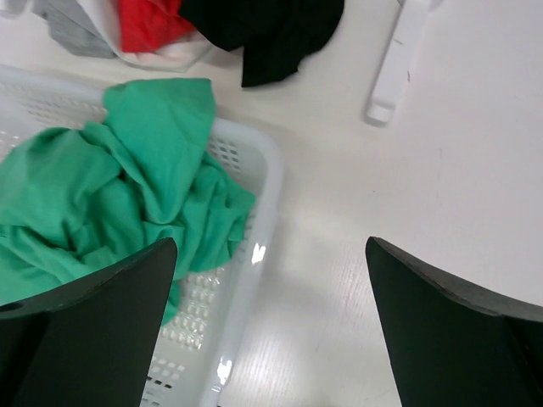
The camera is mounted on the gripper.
1. In terms of depth, which comes first from the camera: the spot at (256, 246) or the spot at (512, 85)?
spot at (256, 246)
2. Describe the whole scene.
A white plastic basket with crumpled green cloth in it sits on a pale surface. Behind it are pieces of grey, white, red and black fabric, and a long white object lies near the top. The dark fingers of a gripper come into view from below.
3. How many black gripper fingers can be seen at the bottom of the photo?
There are two black gripper fingers.
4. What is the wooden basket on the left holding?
The basket is white plastic, not wooden; it holds green cloth.
5. I'd like to know which is nearer the camera: the spot at (167, 200) or the spot at (456, 29).
spot at (167, 200)
6. Who's farther from the camera here, the basket @ (258, 213) or the spot at (209, 38)?
spot at (209, 38)
